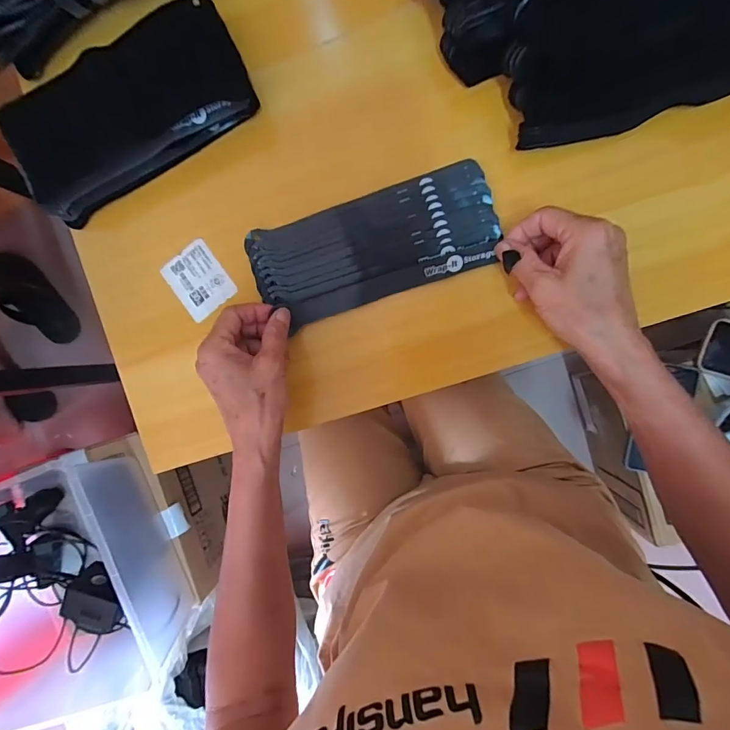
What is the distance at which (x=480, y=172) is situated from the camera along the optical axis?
344 millimetres

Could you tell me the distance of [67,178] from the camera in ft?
1.147

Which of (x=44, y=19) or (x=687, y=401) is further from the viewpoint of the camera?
(x=44, y=19)

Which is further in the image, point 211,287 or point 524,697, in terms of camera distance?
point 211,287

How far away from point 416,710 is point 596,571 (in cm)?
13.6

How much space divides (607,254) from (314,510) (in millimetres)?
381

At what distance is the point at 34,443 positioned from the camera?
38.84 inches

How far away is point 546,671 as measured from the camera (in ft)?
0.617

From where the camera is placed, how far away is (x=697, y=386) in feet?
2.109

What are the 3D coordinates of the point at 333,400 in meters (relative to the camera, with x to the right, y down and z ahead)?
(-0.031, 0.034, 0.402)

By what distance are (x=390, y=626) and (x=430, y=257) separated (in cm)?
26.6

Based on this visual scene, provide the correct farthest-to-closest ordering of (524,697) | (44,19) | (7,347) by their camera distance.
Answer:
(7,347) > (44,19) > (524,697)

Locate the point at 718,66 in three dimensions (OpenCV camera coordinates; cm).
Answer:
(24.2, -20.4, 30.8)

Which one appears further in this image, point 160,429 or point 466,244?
point 160,429

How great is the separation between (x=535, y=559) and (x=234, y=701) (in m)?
0.226

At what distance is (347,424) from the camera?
478mm

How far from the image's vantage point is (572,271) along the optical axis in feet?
0.930

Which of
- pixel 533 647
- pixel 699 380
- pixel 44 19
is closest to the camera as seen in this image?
pixel 533 647

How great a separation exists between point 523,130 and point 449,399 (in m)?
0.242

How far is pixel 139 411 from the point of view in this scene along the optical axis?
0.391 m

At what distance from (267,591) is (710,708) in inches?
10.02

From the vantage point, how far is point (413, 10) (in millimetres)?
356

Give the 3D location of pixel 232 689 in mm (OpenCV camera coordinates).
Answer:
(-93, 227, 283)
